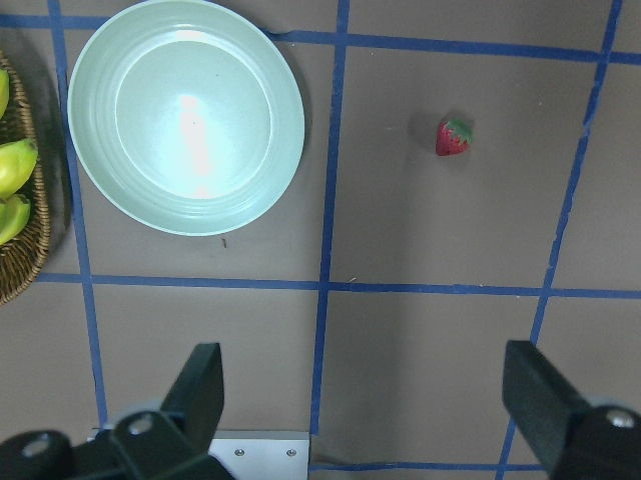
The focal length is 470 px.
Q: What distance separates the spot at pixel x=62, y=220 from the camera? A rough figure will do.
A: 44 centimetres
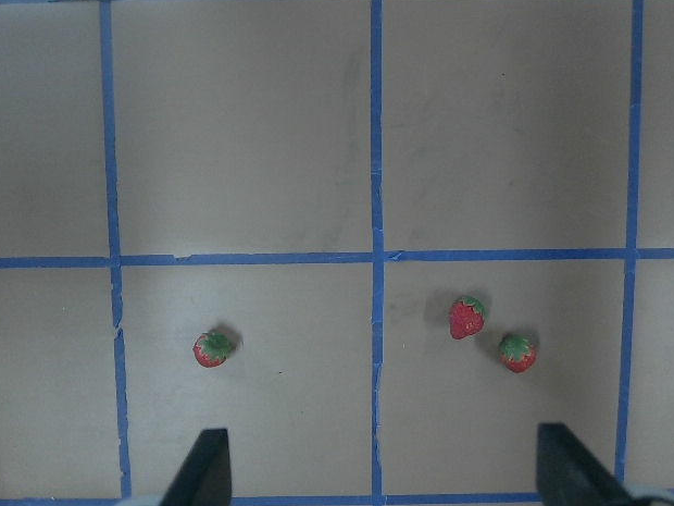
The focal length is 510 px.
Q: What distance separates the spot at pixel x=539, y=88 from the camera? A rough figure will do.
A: 45 centimetres
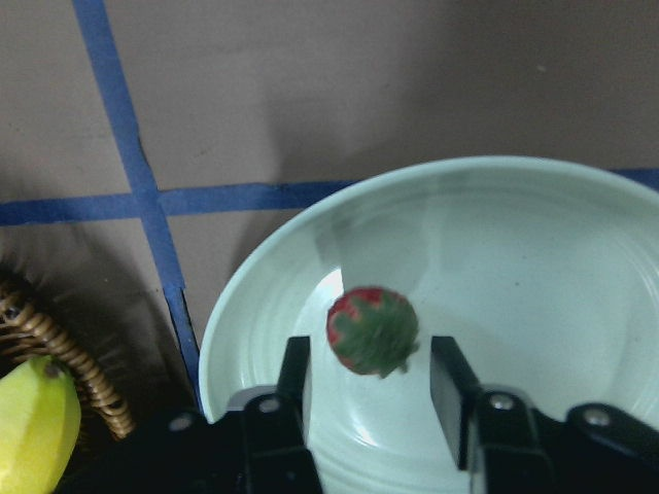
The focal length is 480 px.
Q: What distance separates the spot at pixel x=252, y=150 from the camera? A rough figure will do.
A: 16 centimetres
